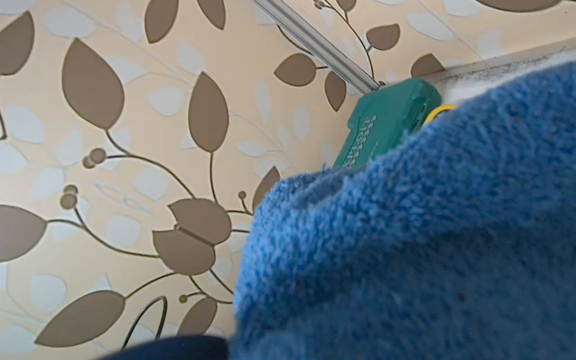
Question: What's the camera's distance to the spot at (225, 41) in cm?
Answer: 72.3

Question: What's the camera's distance to the spot at (128, 285) in cm?
Answer: 73.4

Question: What's the camera's distance to the spot at (116, 194) in cm?
Answer: 70.7

